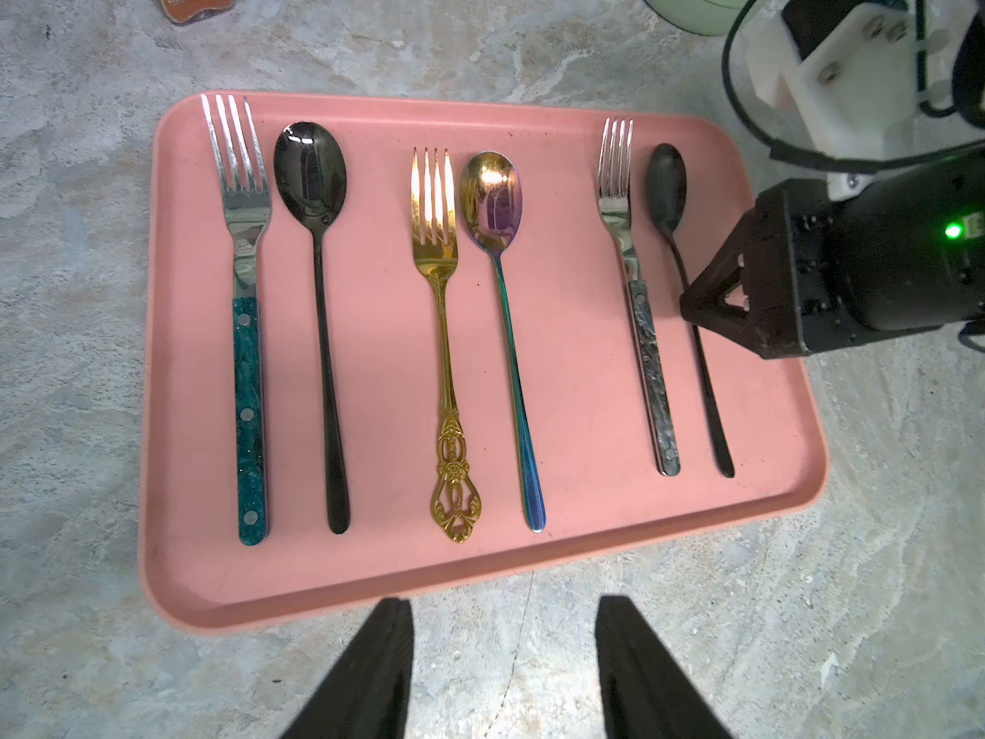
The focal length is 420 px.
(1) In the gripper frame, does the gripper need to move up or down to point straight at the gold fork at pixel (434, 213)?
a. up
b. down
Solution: a.
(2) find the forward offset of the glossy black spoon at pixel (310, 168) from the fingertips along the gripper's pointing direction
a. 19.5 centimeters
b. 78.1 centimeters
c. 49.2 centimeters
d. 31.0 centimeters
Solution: a.
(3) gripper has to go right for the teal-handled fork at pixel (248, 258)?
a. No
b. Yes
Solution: a.
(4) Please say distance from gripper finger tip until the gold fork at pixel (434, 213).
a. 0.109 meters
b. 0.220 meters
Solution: b.
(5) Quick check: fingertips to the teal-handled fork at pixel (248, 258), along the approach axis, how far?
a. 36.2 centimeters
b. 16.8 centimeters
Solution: b.
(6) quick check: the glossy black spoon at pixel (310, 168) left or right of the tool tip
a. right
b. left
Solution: b.
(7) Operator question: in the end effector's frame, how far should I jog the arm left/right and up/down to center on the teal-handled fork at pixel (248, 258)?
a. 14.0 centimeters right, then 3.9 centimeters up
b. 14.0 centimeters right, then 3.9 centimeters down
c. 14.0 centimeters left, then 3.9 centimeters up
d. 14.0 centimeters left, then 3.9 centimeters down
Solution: c.
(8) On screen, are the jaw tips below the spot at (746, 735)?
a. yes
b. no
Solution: b.
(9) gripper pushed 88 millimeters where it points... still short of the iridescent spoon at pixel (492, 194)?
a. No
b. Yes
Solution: b.
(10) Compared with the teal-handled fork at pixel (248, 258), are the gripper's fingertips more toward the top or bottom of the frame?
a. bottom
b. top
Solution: a.
